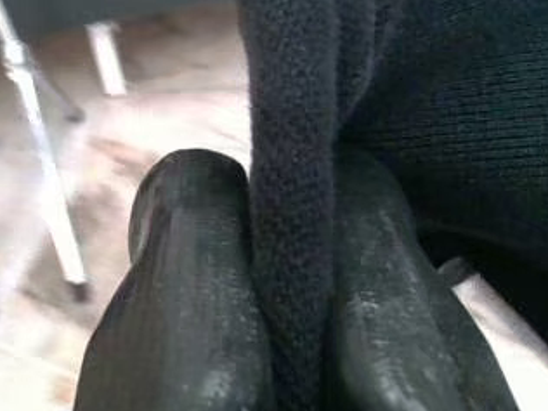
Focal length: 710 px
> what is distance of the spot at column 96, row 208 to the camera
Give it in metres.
1.129 metres
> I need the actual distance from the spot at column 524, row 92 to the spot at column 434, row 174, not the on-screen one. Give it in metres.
0.016 metres
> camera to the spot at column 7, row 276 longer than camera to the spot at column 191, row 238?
yes
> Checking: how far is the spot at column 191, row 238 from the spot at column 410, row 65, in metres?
0.044 metres
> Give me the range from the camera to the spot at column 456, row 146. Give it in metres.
0.096 metres
